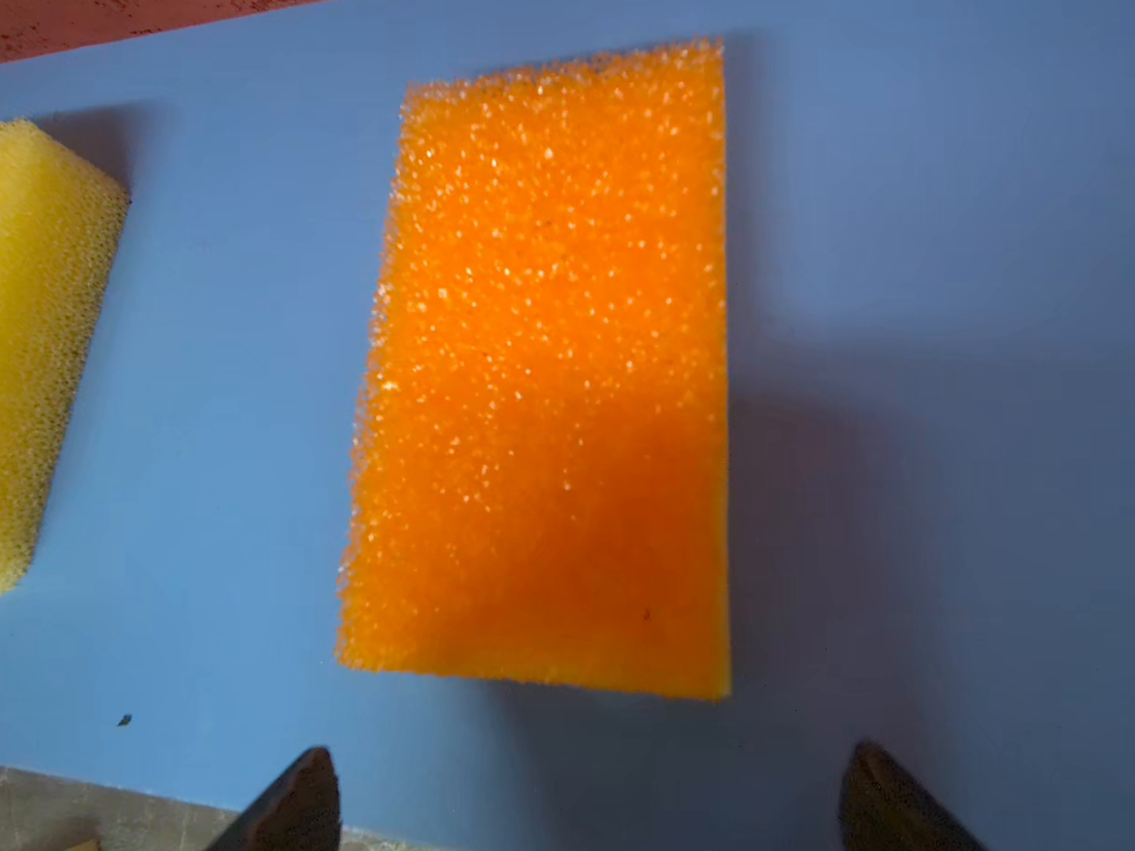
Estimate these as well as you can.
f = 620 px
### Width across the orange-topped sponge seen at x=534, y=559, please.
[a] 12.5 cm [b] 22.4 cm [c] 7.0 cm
[c] 7.0 cm

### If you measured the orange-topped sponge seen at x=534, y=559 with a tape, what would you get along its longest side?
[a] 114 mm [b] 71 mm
[a] 114 mm

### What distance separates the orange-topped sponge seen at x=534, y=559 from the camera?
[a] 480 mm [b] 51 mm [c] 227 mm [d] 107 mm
[d] 107 mm

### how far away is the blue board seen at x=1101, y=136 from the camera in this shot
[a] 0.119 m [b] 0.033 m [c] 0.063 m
[a] 0.119 m

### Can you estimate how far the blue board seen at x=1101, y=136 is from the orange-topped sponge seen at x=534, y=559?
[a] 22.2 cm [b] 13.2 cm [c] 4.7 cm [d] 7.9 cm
[b] 13.2 cm

